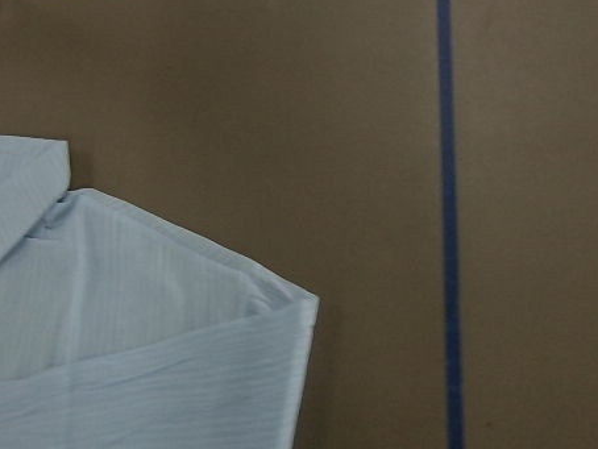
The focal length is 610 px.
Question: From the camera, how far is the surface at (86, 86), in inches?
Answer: Roughly 19.2 inches.

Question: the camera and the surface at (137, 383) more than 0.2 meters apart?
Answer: Yep.

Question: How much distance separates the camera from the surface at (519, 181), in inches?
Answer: Roughly 16.5 inches.

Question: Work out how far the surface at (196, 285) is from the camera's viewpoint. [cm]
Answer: Roughly 43.3 centimeters.

